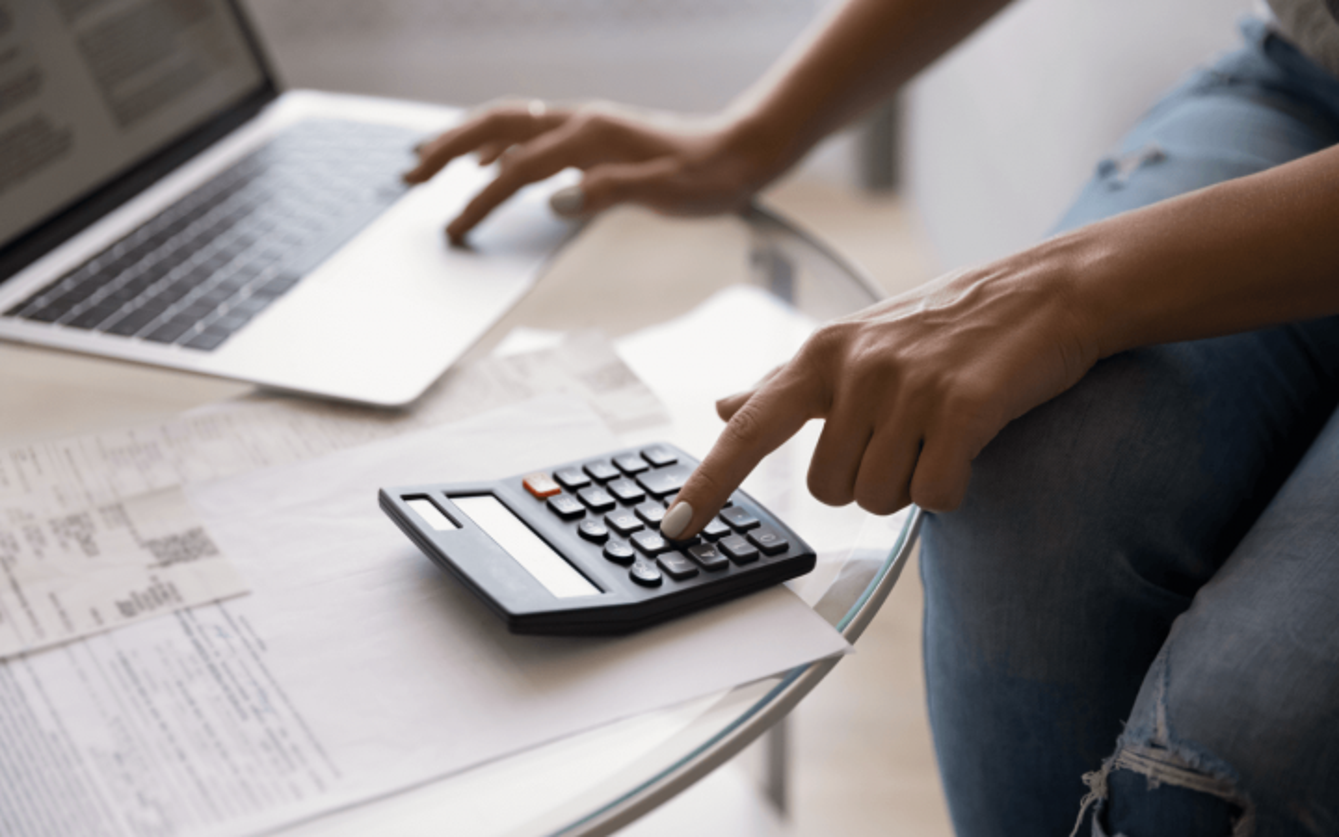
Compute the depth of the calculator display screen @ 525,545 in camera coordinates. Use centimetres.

54.6 cm.

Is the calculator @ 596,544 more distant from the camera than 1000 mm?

No.

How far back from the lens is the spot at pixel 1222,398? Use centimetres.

62.4 cm.

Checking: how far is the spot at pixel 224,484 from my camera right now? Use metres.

0.615 m.

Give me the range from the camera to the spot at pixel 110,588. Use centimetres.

55.4 cm.

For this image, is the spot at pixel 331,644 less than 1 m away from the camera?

Yes.

